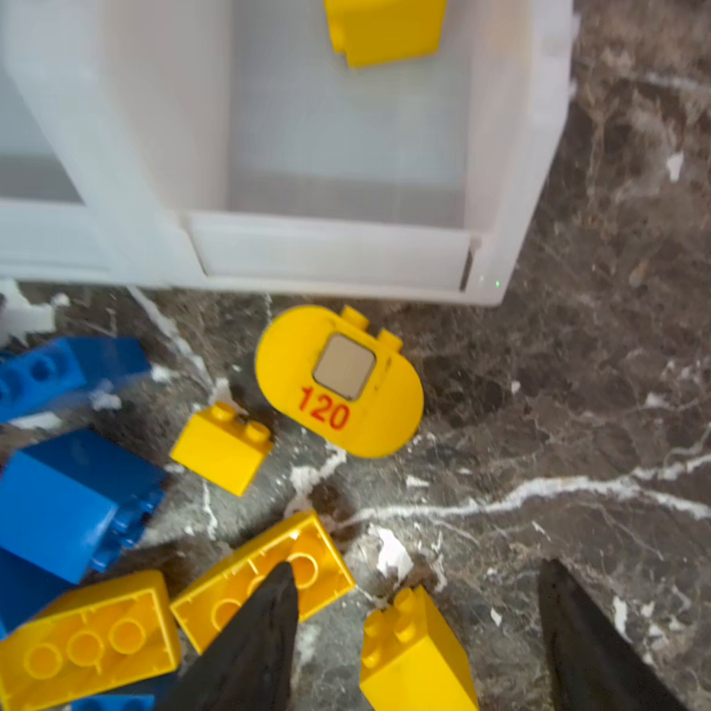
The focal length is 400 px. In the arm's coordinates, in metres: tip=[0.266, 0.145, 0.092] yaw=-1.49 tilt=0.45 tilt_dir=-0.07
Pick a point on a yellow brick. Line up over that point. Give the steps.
Yellow brick: at (102, 640)
Where the gripper would land: (404, 472)
Error right in the picture ≈ -0.120 m
Error up in the picture ≈ -0.055 m
Picture right, in the arm's axes = (cos(yaw), sin(yaw)) = (cos(-1.49), sin(-1.49)) = (0.081, -0.997)
Picture up, in the arm's axes = (-sin(yaw), cos(yaw)) = (0.997, 0.081)
Move = error right × picture right + error up × picture up = -0.120 × (0.081, -0.997) + (-0.055) × (0.997, 0.081) = (-0.065, 0.115) m
Target = tip + move = (0.266, 0.145) + (-0.065, 0.115) = (0.201, 0.260) m
Distance to move = √((-0.065)² + 0.115²) = 0.132 m
Already lined up (within 0.02 m)? 0.132 ≥ 0.02, so no
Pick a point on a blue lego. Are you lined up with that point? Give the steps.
Blue lego: at (54, 376)
Where the gripper would land: (404, 472)
Error right in the picture ≈ -0.116 m
Error up in the picture ≈ 0.043 m
Picture right, in the arm's axes = (cos(yaw), sin(yaw)) = (cos(-1.49), sin(-1.49)) = (0.081, -0.997)
Picture up, in the arm's axes = (-sin(yaw), cos(yaw)) = (0.997, 0.081)
Move = error right × picture right + error up × picture up = -0.116 × (0.081, -0.997) + 0.043 × (0.997, 0.081) = (0.033, 0.119) m
Target = tip + move = (0.266, 0.145) + (0.033, 0.119) = (0.299, 0.264) m
Distance to move = √(0.033² + 0.119²) = 0.123 m
Lined up (within 0.02 m)? 0.123 ≥ 0.02, so no
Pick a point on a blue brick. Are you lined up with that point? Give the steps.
Blue brick: at (74, 499)
Where the gripper would land: (404, 472)
Error right in the picture ≈ -0.118 m
Error up in the picture ≈ 0.003 m
Picture right, in the arm's axes = (cos(yaw), sin(yaw)) = (cos(-1.49), sin(-1.49)) = (0.081, -0.997)
Picture up, in the arm's axes = (-sin(yaw), cos(yaw)) = (0.997, 0.081)
Move = error right × picture right + error up × picture up = -0.118 × (0.081, -0.997) + 0.003 × (0.997, 0.081) = (-0.007, 0.118) m
Target = tip + move = (0.266, 0.145) + (-0.007, 0.118) = (0.259, 0.263) m
Distance to move = √((-0.007)² + 0.118²) = 0.118 m
Lined up (within 0.02 m)? 0.118 ≥ 0.02, so no
